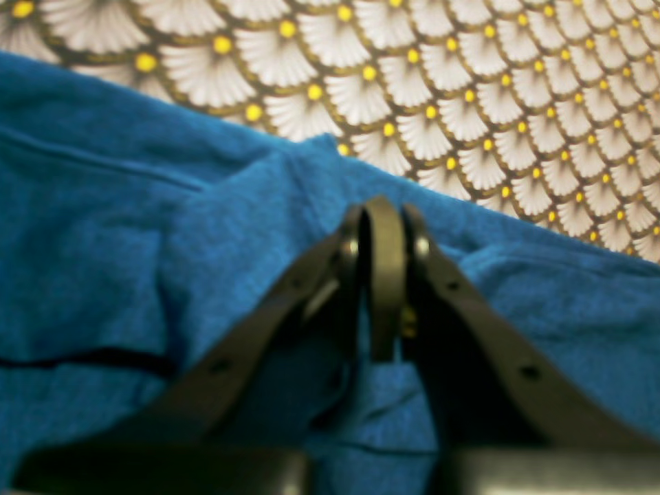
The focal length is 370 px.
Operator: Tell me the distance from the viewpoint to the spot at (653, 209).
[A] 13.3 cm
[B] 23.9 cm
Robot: B
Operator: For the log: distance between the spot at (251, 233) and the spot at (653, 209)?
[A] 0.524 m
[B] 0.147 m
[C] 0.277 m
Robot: C
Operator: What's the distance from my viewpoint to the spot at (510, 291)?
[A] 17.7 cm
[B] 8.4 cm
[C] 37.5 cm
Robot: A
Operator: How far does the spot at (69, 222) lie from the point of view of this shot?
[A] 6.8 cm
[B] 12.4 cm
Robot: B
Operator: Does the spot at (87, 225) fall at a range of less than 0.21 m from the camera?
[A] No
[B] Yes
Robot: B
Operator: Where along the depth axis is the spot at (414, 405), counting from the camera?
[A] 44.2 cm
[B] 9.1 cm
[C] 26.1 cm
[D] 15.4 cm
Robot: D
